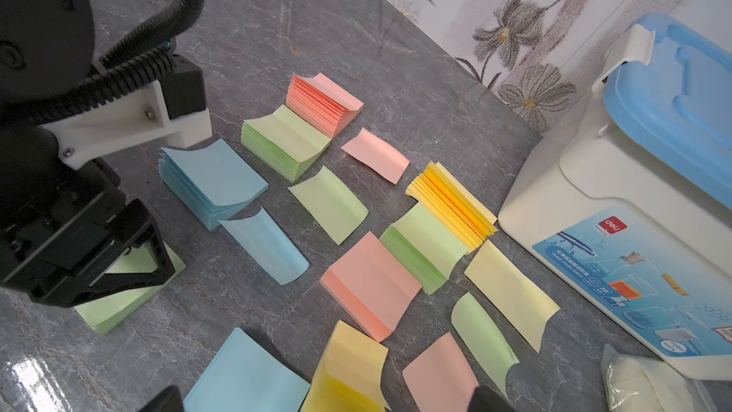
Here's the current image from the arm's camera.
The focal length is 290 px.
[request] For the blue page at (244, 400) to have a smaller x coordinate than the pink page at (440, 377), which way must the x-axis increase across the image: left or right?
1) right
2) left
[reply] 1
[request] Which way should I push the blue page at (244, 400) to get it farther from the pink page at (440, 377): right or left, from the camera's view?
1) left
2) right
[reply] 1
